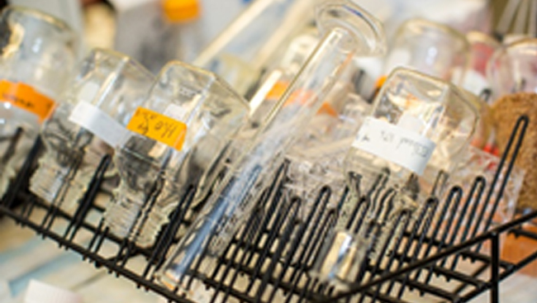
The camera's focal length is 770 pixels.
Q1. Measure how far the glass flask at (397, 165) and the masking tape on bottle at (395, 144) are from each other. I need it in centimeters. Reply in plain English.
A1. Roughly 1.9 centimetres.

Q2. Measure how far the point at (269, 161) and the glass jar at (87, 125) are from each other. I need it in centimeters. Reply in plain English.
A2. Roughly 12.9 centimetres.

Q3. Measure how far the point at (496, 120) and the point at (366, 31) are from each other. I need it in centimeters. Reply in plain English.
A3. Roughly 13.4 centimetres.

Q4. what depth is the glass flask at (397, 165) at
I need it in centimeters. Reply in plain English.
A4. It's roughly 47.2 centimetres from the lens.

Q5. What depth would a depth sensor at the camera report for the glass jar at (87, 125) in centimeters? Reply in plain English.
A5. It's 51.8 centimetres away.

